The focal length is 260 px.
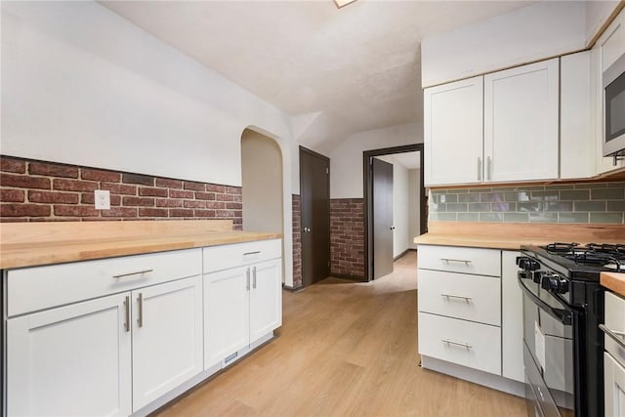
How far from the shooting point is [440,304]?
5.53 feet

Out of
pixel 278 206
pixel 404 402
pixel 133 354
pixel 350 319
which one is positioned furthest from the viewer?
pixel 278 206

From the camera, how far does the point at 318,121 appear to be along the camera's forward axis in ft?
11.3

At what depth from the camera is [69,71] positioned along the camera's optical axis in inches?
58.1

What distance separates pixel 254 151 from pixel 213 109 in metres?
1.40

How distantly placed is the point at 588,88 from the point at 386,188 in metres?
3.05

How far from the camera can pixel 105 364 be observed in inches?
44.4

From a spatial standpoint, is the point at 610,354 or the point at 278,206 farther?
the point at 278,206

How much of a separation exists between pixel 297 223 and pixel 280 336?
64.5 inches

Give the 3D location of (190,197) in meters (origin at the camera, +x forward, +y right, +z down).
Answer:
(2.16, -1.00, -0.09)

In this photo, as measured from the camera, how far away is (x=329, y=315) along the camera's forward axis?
2.70 m

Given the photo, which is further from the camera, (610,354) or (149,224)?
(149,224)

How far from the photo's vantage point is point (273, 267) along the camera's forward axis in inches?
82.4

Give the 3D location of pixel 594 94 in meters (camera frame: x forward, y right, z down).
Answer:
(1.51, 1.62, -0.66)

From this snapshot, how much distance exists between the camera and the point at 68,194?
4.83 feet

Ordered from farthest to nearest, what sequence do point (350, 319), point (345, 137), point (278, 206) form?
1. point (345, 137)
2. point (278, 206)
3. point (350, 319)

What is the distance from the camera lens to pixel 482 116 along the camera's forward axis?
1.81 meters

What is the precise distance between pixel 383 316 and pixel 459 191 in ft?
4.68

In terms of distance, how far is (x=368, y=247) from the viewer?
405 centimetres

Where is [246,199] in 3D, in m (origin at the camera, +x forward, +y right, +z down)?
(3.82, -0.96, -0.13)

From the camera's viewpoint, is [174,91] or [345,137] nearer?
[174,91]

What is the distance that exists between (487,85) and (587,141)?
659 mm

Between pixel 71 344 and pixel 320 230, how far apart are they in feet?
10.9
